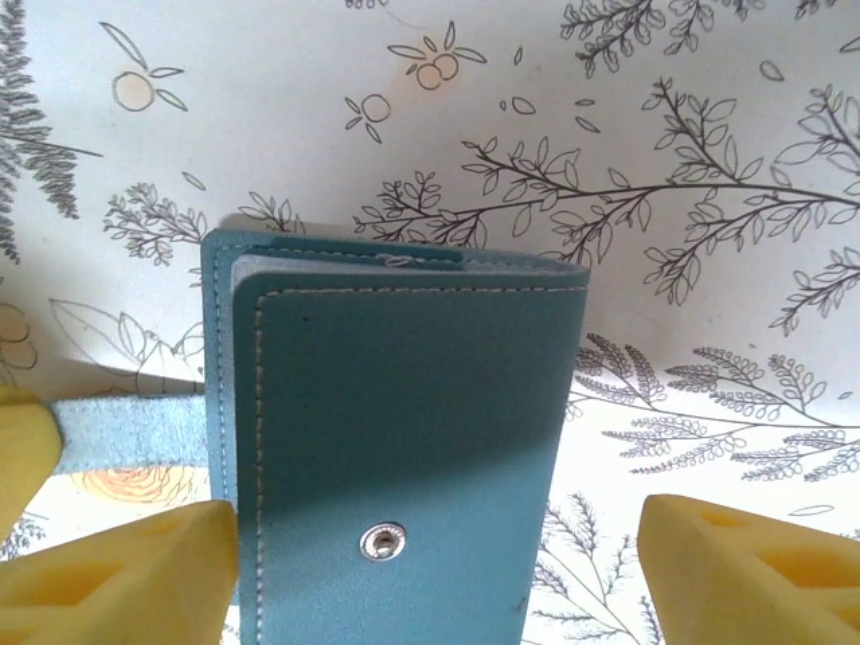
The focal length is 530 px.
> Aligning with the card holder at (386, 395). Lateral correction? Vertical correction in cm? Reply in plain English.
1 centimetre left and 2 centimetres up, roughly.
